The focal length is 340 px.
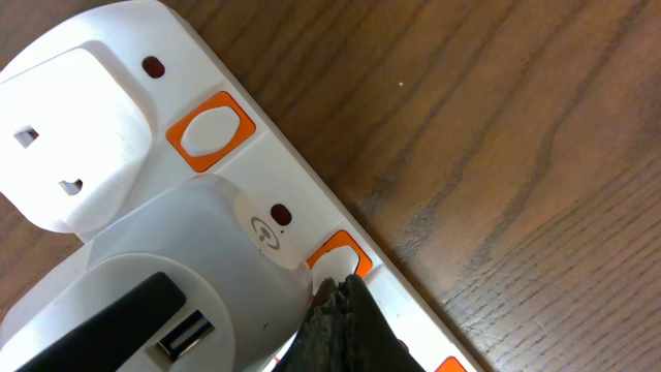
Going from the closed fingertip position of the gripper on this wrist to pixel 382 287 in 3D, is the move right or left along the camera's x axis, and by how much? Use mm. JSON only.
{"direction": "right", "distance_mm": 17}

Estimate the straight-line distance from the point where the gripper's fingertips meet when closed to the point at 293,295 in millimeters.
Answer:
25

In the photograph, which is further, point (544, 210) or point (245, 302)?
point (544, 210)

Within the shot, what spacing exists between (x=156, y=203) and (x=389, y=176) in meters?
0.08

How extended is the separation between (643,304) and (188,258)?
6.12 inches

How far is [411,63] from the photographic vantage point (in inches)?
4.49

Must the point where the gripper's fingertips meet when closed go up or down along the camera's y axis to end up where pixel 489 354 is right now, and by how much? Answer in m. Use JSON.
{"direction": "down", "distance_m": 0.030}

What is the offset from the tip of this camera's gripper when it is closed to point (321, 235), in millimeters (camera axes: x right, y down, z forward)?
(-1, -20, 6)

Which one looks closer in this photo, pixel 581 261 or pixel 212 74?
pixel 212 74

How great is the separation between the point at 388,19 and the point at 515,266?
3.88 inches

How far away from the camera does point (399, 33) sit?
4.44 inches

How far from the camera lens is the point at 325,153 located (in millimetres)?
119

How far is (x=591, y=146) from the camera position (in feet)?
0.38

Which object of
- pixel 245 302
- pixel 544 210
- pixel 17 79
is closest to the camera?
pixel 245 302

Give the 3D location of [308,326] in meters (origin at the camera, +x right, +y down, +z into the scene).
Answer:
(-0.004, 0.028, 0.067)

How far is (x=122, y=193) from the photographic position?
94mm

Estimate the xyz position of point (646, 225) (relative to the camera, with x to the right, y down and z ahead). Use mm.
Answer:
(112, 15, 117)

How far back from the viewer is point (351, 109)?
0.12m

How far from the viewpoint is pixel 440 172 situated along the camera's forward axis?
11.8 cm

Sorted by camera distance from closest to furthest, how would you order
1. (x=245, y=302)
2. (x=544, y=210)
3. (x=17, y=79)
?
1. (x=245, y=302)
2. (x=17, y=79)
3. (x=544, y=210)

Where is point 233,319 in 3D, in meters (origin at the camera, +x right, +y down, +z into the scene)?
(-0.019, 0.027, 0.066)

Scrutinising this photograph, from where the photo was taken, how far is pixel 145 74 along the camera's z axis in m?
0.09

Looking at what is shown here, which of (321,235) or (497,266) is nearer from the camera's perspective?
(321,235)

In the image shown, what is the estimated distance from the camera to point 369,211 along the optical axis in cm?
12.1

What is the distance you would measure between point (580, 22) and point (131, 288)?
14.9 centimetres

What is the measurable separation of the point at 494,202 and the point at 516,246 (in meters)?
0.02

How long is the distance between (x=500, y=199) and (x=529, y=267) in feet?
0.09
